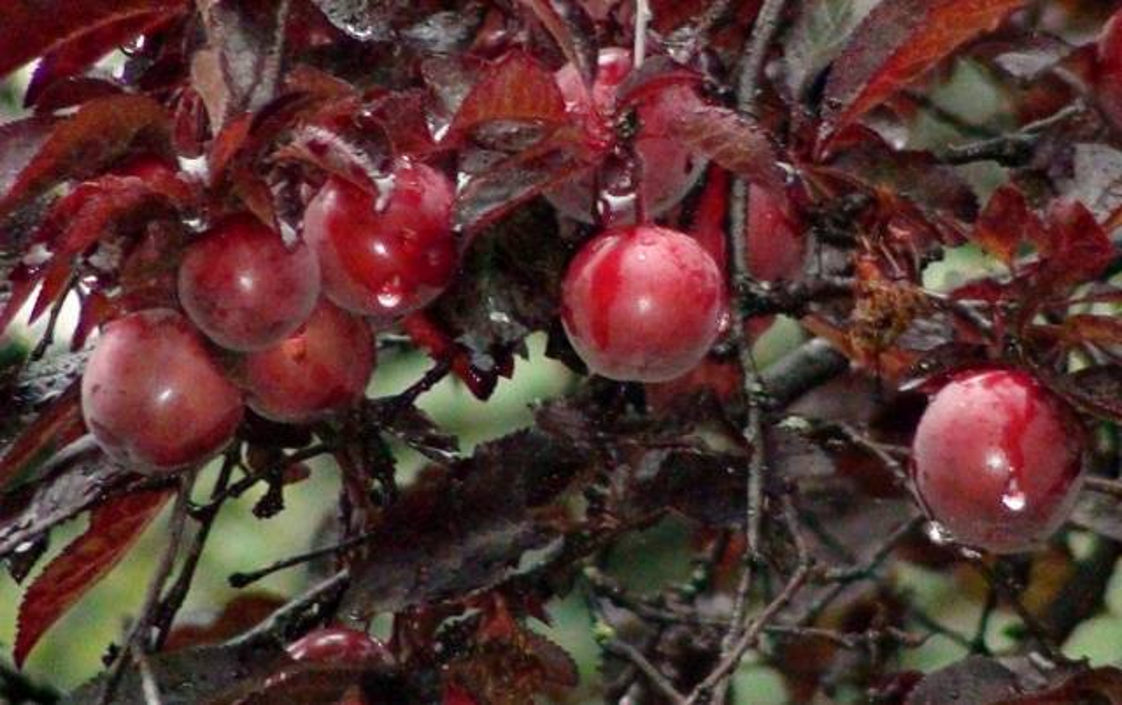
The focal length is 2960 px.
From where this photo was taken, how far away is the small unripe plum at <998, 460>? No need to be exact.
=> Estimated at 19 inches.
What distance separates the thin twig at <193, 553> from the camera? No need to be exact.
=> Approximately 21 inches.
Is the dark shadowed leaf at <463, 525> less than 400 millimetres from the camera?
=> no
